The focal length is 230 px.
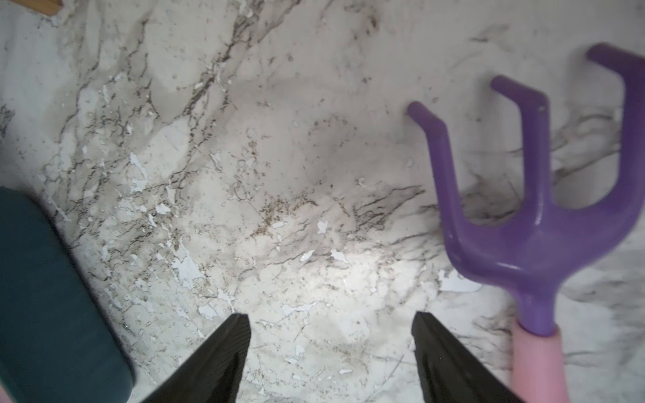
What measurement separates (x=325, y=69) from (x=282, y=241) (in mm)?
96

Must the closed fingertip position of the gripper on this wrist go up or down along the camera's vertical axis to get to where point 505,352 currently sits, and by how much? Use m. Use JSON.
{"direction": "down", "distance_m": 0.030}

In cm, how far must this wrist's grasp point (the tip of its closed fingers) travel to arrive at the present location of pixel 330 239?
5.1

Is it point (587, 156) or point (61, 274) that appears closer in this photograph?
point (587, 156)

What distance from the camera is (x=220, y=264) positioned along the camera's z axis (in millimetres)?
163

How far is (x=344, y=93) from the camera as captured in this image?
0.115 meters

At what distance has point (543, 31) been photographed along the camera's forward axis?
90mm

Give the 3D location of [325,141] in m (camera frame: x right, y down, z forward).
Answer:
(0.001, -0.030, 0.123)

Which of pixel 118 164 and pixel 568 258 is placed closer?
pixel 568 258

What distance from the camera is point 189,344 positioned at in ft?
0.640

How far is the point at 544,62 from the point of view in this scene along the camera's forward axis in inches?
3.65

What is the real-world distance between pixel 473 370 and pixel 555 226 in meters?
0.064

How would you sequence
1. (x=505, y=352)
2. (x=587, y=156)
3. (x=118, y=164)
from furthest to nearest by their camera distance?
(x=118, y=164)
(x=505, y=352)
(x=587, y=156)

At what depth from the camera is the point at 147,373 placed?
0.222m

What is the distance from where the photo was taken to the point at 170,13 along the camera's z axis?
0.413 ft

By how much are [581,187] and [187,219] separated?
221 millimetres

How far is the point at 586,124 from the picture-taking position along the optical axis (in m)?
0.095

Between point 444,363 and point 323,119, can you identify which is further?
point 323,119

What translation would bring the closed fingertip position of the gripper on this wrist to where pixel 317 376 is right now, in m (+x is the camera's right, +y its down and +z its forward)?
(-0.010, 0.071, 0.073)

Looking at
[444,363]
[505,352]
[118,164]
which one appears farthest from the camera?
[118,164]

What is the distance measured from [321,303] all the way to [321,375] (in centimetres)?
5.8

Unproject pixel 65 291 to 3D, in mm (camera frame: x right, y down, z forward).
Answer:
(-218, 72, 190)

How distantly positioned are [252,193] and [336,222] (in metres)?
0.055

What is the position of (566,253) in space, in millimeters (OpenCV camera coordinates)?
(97, 20, 90)

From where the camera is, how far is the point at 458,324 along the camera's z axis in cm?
13.1

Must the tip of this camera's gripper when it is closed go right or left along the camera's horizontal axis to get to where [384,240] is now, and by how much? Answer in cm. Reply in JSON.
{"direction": "right", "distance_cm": 3.0}

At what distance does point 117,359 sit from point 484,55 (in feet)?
1.143
